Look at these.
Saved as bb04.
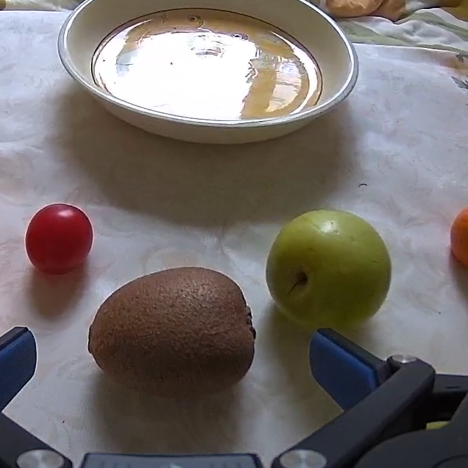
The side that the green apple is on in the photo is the right.
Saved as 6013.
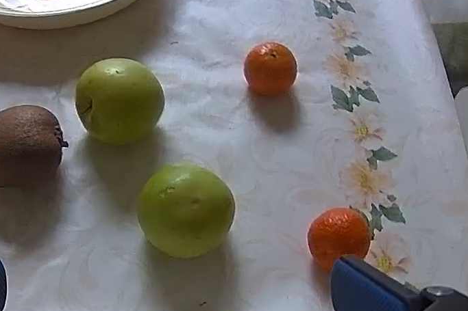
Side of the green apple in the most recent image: left.
